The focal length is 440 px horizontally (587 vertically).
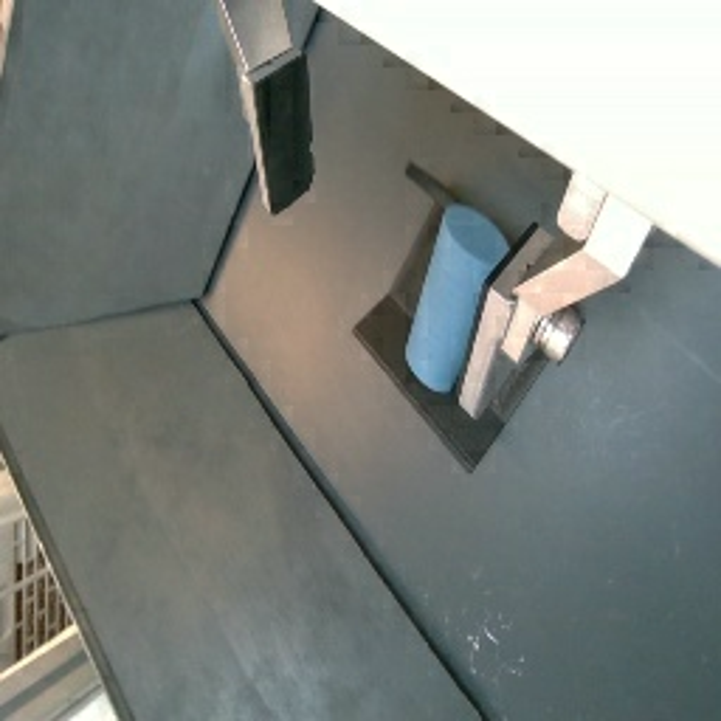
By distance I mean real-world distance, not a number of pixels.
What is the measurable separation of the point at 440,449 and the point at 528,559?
8.8 centimetres

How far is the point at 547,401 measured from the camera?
312mm

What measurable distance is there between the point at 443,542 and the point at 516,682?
0.095 m

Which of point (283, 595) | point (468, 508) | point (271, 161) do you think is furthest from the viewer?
point (283, 595)

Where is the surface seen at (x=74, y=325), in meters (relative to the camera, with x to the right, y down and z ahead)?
(-0.297, -0.028, 0.466)

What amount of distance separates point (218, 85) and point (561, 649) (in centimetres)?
44.3

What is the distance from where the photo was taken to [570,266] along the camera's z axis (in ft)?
0.294

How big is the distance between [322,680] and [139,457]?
22.5 centimetres

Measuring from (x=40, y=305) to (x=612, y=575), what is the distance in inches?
21.64

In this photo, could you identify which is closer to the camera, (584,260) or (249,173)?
(584,260)

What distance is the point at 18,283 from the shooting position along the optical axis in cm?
44.2

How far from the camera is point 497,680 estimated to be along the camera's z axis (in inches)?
13.55

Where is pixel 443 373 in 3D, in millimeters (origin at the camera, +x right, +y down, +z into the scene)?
(64, 7, 309)

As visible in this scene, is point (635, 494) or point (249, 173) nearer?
point (635, 494)

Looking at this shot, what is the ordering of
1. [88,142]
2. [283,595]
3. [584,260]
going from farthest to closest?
[88,142], [283,595], [584,260]

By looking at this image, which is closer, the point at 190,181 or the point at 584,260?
the point at 584,260

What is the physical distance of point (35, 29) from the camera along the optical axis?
0.359m

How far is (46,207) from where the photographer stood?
0.416 m

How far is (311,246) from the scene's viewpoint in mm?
402

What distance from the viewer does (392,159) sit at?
0.357m

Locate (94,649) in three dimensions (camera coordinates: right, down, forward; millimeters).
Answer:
(-214, 180, 361)

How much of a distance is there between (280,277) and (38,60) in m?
0.241

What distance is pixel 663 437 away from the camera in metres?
0.279
